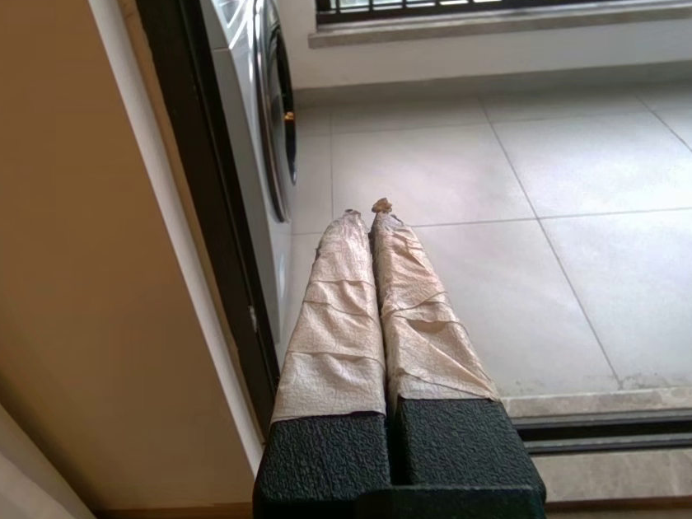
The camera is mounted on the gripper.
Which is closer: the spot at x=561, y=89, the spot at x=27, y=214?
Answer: spot at x=27, y=214
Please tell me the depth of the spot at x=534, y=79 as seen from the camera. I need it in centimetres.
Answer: 234.2
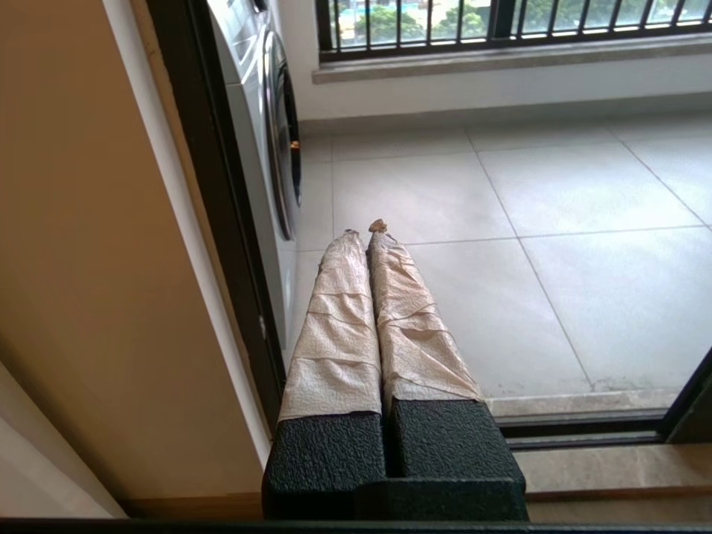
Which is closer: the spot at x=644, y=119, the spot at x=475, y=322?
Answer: spot at x=475, y=322
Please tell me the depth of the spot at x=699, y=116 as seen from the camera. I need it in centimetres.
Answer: 238.3
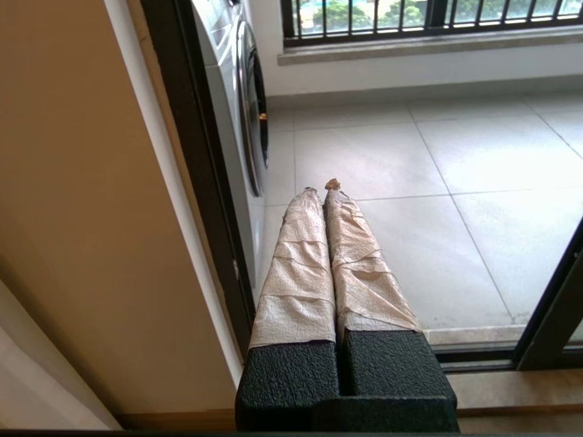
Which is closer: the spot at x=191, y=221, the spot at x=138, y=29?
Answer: spot at x=138, y=29
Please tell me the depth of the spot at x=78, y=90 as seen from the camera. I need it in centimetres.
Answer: 41.7
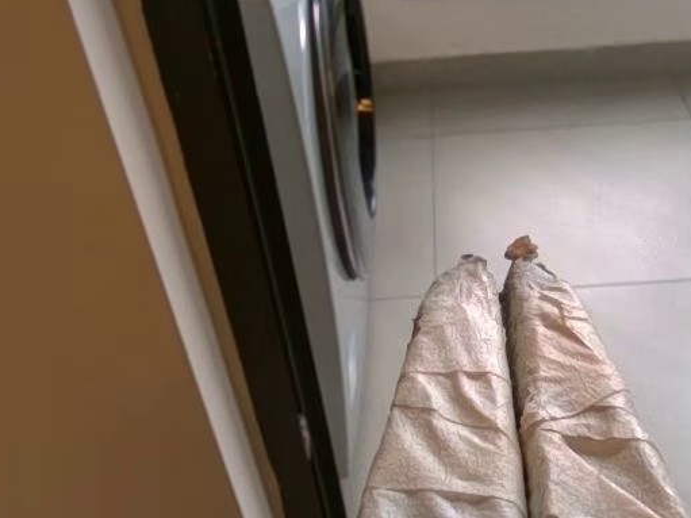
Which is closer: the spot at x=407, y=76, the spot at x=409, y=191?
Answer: spot at x=409, y=191
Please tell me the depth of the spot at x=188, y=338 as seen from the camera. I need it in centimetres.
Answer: 56.6
